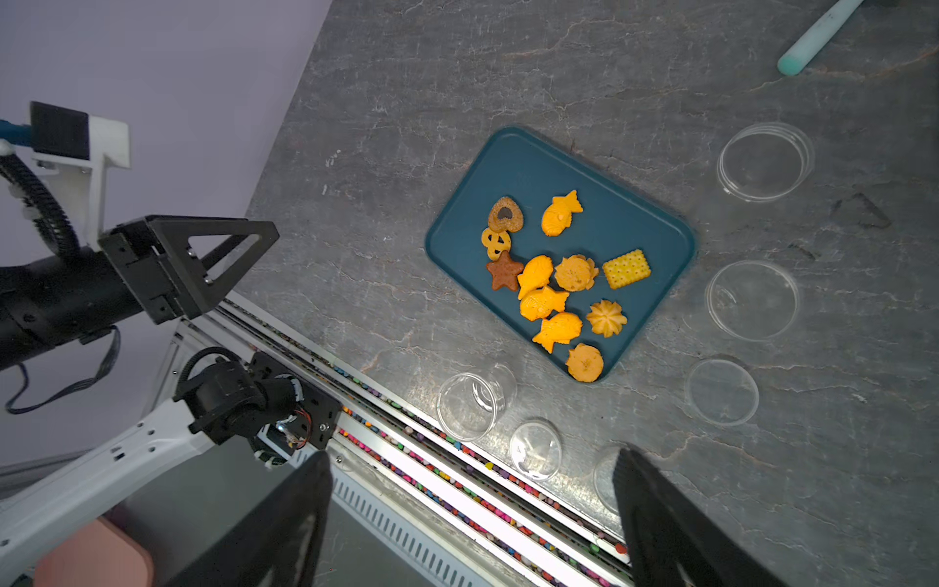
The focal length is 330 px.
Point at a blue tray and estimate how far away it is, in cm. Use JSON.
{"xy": [520, 168], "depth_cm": 47.8}
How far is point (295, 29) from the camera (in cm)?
63.0
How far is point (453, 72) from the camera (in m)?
0.54
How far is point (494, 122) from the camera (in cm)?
50.6
